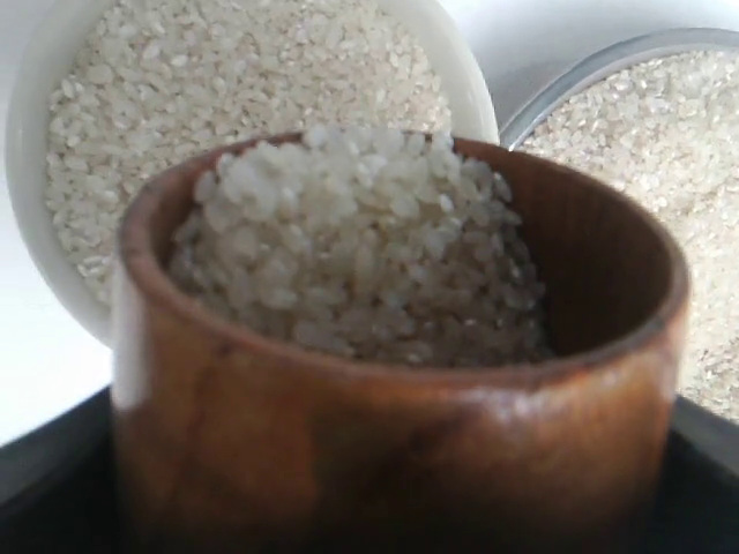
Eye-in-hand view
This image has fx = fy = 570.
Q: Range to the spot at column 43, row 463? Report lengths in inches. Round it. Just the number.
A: 3
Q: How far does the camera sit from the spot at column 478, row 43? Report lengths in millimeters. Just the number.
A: 219
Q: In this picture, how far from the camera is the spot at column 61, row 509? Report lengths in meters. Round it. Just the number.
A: 0.07
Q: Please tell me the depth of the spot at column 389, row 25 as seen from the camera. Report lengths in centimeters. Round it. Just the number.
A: 16
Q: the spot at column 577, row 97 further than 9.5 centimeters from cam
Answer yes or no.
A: yes
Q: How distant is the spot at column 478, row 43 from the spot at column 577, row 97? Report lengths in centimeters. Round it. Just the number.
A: 5
